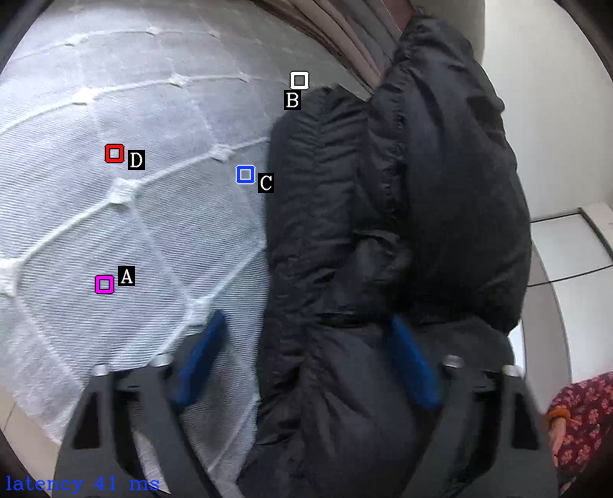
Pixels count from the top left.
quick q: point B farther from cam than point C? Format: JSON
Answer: {"answer": true}
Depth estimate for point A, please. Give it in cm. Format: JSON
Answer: {"answer_cm": 8.4}
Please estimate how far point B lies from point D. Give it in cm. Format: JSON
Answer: {"answer_cm": 27.2}
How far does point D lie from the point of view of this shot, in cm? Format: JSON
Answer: {"answer_cm": 9.4}
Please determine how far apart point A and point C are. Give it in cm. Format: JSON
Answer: {"answer_cm": 12.8}
